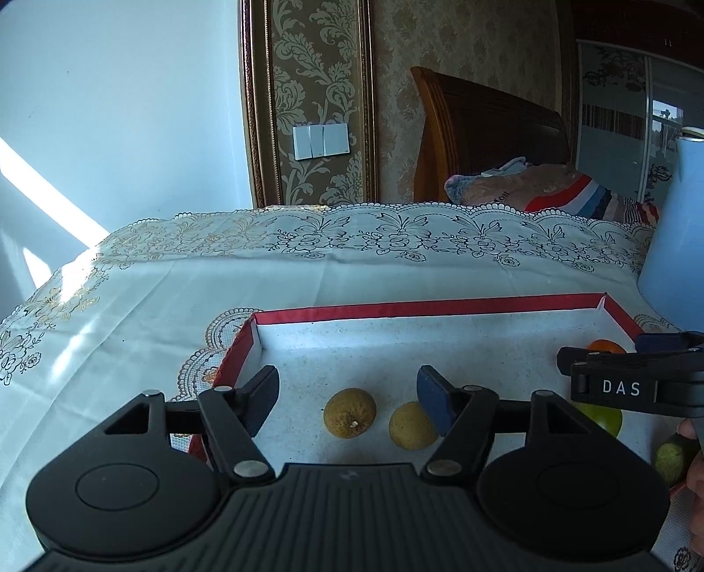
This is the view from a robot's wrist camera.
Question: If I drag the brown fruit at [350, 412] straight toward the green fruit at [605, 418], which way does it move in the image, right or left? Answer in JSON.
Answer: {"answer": "right"}

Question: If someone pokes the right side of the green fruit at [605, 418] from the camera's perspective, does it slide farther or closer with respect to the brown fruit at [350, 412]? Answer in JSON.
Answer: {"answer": "closer"}

